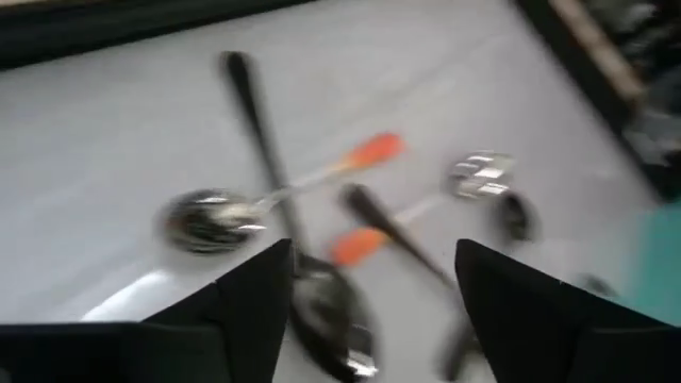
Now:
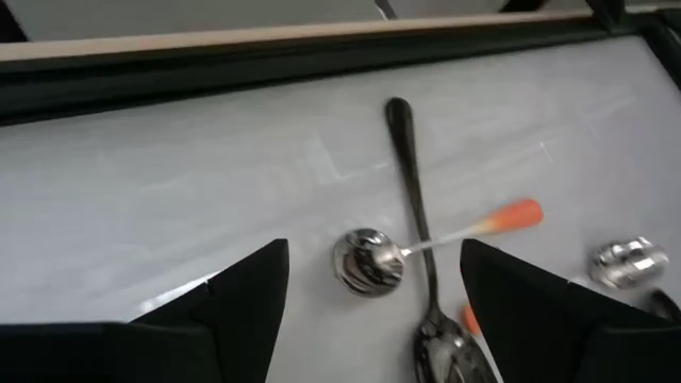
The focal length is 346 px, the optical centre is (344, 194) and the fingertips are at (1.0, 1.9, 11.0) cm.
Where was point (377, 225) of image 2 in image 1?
[224, 179]
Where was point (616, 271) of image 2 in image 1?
[472, 184]
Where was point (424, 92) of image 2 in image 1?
[262, 41]
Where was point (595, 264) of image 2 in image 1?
[454, 181]
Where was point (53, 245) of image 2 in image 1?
out of view
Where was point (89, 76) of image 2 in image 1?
out of view
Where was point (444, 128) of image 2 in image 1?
[291, 74]
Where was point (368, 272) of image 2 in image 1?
[206, 233]
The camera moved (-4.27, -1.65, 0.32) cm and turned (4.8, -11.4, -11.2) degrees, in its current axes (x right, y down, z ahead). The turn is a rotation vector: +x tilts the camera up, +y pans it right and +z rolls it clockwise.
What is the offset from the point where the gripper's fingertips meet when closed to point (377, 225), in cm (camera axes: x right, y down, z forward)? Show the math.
Match in image 1: (224, 179)
Lens distortion: small
Corrected for the turn = (224, 179) rotated by (-4.8, 11.4, 11.2) degrees = (299, 193)
Shift in x = 299 − 377 = -78 px
Pixels from centre = 299 − 344 = -45 px
Depth = (focal length × move right − pixels from centre × move ahead) / shift = (346 × (-4.27) − (-45) × 0.32) / (-78) = (-1477.42 − (-14.4)) / (-78) = -1463.02 / (-78) = 18.8 cm
Right of the camera = (x − centre x) × depth / focal length = (377 − 344) × 18.8 / 346 = 1.8 cm
Down from the camera = (y − centre y) × depth / focal length = (225 − 194) × 18.8 / 346 = 1.7 cm
Offset = (right, down, depth) − fingertips = (1.8, 1.7, 18.8) − (1.0, 1.9, 11.0) = (0.8, -0.2, 7.8) cm
Between the fingers? no
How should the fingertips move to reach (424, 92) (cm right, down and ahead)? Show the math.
Match in image 1: (262, 41)
Lens distortion: small
Corrected for the turn = (262, 41) rotated by (-4.8, 11.4, 11.2) degrees = (360, 71)
Shift in x = 360 − 424 = -64 px
Pixels from centre = 360 − 344 = 16 px
Depth = (focal length × move right − pixels from centre × move ahead) / shift = (346 × (-4.27) − 16 × 0.32) / (-64) = (-1477.42 − 5.12) / (-64) = -1482.54 / (-64) = 23.2 cm
Right of the camera = (x − centre x) × depth / focal length = (424 − 344) × 23.2 / 346 = 5.4 cm
Down from the camera = (y − centre y) × depth / focal length = (92 − 194) × 23.2 / 346 = -6.8 cm
Offset = (right, down, depth) − fingertips = (5.4, -6.8, 23.2) − (1.0, 1.9, 11.0) = (4.4, -8.7, 12.2) cm
Between the fingers? no
